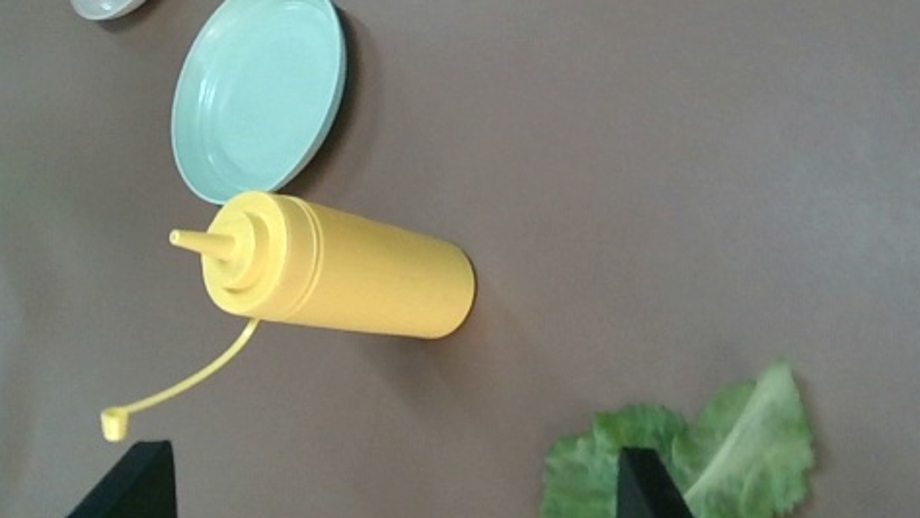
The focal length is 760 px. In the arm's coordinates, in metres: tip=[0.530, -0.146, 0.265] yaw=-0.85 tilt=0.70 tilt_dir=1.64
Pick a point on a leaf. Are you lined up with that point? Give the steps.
Leaf: pixel (741, 464)
Spot straight below the gripper: (719, 430)
Gap right in the picture ≈ 0.009 m
Gap up in the picture ≈ -0.015 m
Picture right, in the arm's axes = (cos(yaw), sin(yaw)) = (cos(-0.85), sin(-0.85)) = (0.660, -0.751)
Picture up, in the arm's axes = (-sin(yaw), cos(yaw)) = (0.751, 0.660)
Move = gap right × picture right + gap up × picture up = 0.009 × (0.660, -0.751) + (-0.015) × (0.751, 0.660) = (-0.005, -0.017) m
Goal = tip + move = (0.530, -0.146) + (-0.005, -0.017) = (0.525, -0.163) m
Length of the move = √((-0.005)² + (-0.017)²) = 0.018 m
Lined up (within 0.02 m)? 0.018 < 0.02, so yes
